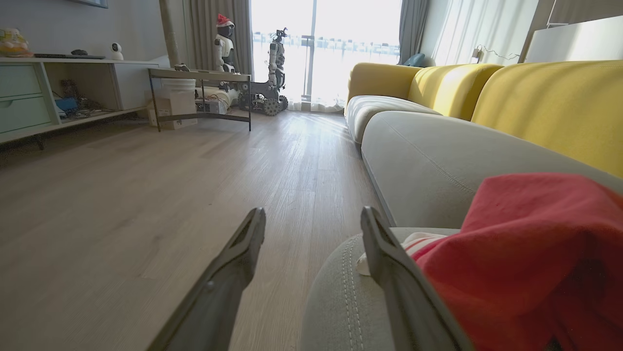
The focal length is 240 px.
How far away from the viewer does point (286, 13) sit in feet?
11.078

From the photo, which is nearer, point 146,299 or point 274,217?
point 146,299

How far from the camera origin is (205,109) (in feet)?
8.472

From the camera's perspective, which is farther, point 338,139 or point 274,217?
point 338,139

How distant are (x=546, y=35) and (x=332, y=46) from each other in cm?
259.5

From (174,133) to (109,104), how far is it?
475 mm

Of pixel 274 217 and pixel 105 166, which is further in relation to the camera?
pixel 105 166

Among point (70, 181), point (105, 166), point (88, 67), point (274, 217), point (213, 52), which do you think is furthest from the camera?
point (213, 52)

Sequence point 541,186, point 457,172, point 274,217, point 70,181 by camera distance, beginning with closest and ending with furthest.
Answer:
1. point 541,186
2. point 457,172
3. point 274,217
4. point 70,181

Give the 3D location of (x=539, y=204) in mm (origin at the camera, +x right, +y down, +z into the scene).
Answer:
(133, 17, 137)

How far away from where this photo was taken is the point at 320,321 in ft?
0.831

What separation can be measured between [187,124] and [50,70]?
955mm

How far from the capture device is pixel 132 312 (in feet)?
1.799

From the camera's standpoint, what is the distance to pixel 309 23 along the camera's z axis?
3.394 meters

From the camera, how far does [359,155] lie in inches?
71.08

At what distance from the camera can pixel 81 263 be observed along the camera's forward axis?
671 millimetres

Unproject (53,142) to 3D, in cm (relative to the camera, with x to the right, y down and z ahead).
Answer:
(-176.1, -22.7, 160.3)

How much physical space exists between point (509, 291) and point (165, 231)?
936 millimetres

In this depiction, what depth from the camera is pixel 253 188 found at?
1.177 meters

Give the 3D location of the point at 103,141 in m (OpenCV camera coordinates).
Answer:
(-1.464, -0.238, 1.689)

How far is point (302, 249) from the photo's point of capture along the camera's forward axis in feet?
2.621

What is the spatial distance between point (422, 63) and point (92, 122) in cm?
362.0

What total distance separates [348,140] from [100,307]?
76.66 inches
